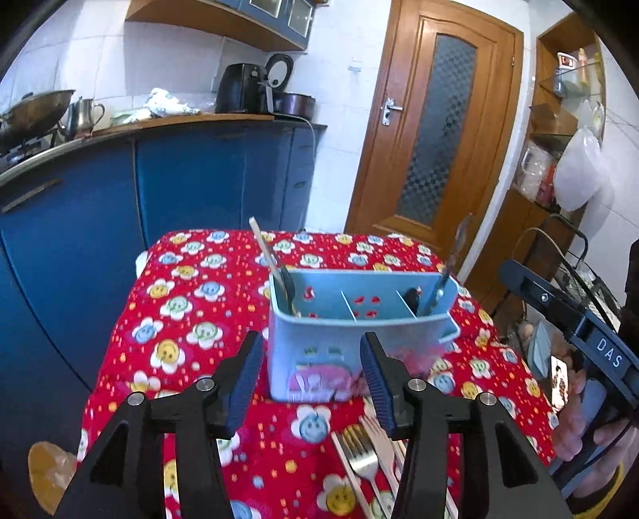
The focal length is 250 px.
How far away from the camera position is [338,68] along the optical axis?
112.6 cm

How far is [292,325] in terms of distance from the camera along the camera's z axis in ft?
0.51

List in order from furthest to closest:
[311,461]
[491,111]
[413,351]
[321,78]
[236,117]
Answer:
1. [321,78]
2. [491,111]
3. [236,117]
4. [413,351]
5. [311,461]

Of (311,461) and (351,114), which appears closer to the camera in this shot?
(311,461)

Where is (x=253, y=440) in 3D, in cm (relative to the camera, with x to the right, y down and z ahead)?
(-5.2, 14.2, 17.0)

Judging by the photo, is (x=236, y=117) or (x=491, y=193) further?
(x=491, y=193)

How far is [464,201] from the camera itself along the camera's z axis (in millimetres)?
1271

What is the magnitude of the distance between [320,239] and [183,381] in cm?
35.1

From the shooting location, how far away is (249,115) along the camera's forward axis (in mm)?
710

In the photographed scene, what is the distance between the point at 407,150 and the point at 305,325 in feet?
4.74

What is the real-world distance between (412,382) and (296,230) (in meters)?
1.63

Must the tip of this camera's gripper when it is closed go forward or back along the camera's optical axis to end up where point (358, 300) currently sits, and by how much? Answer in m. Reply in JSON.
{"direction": "forward", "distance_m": 0.103}

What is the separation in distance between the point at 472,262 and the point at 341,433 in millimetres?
1552

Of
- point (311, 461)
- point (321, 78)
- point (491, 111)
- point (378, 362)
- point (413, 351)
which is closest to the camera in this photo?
point (378, 362)

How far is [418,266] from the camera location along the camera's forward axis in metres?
0.46

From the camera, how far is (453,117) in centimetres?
104.2

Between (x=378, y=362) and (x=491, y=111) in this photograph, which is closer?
(x=378, y=362)

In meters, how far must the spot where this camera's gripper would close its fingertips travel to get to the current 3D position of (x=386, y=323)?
0.06

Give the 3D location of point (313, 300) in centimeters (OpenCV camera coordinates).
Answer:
(-0.1, 2.4, 22.1)

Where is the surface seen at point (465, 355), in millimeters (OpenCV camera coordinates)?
(218, 118, 295)

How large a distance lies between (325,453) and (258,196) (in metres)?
1.05

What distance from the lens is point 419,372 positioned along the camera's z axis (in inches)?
9.25

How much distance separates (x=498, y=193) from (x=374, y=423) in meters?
1.55

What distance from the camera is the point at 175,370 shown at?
0.691ft

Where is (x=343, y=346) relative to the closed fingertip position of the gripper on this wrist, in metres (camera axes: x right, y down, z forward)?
(0.022, 0.018, 0.042)

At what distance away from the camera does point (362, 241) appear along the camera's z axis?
0.50 metres

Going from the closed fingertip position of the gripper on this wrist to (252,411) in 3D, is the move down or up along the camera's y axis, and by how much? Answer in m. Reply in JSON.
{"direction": "down", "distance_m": 0.090}
